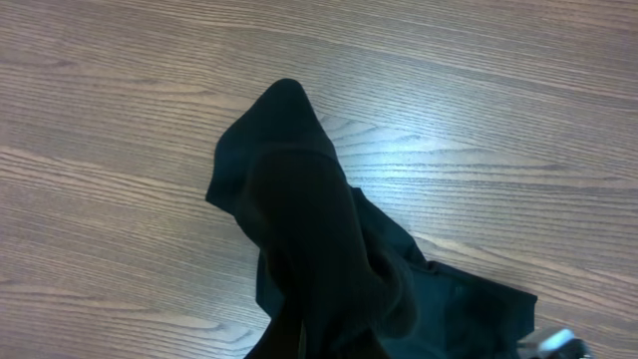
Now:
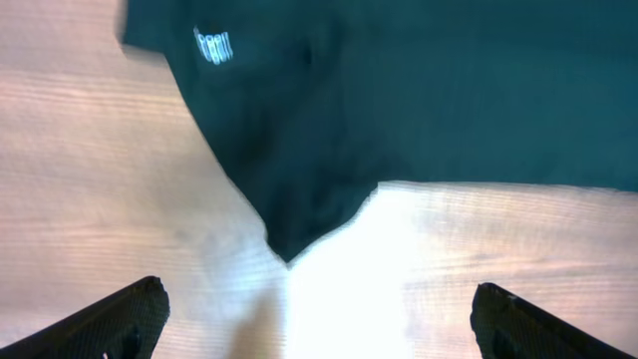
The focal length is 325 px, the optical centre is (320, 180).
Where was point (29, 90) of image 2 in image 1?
[118, 172]
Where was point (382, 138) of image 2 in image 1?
[412, 249]
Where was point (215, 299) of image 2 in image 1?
out of view
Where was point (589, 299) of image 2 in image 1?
out of view
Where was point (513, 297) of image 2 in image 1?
on the gripper
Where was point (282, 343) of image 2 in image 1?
out of view
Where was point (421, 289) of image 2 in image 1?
out of view
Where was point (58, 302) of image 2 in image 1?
out of view
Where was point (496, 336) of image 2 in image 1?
on the gripper
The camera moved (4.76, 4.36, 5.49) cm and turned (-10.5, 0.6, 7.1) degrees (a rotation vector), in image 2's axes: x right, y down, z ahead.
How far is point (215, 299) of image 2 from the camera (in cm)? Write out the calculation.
Same point in image 1: out of view, so can't triangulate
Depth by eye ≈ 39.7 cm
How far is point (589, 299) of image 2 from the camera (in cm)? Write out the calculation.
Same point in image 1: out of view, so can't triangulate
Depth by eye ≈ 40.9 cm
